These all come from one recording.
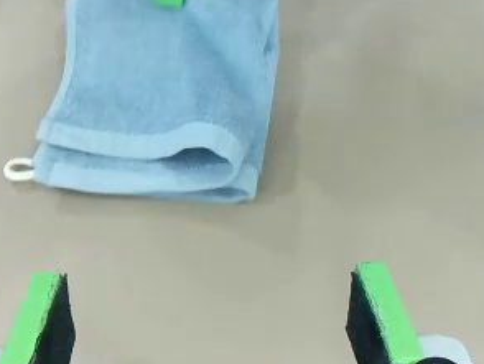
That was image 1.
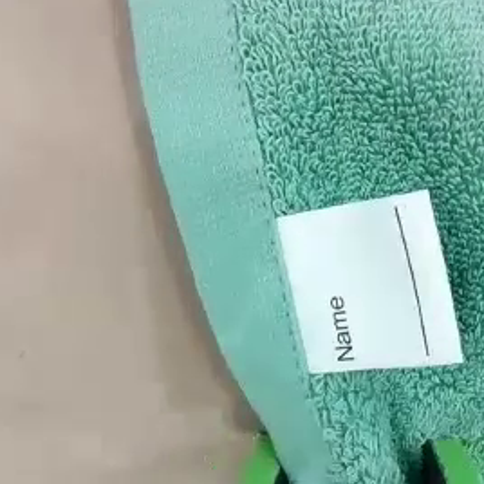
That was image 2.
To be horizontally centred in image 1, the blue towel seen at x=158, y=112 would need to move right.
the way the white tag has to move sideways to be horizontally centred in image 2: left.
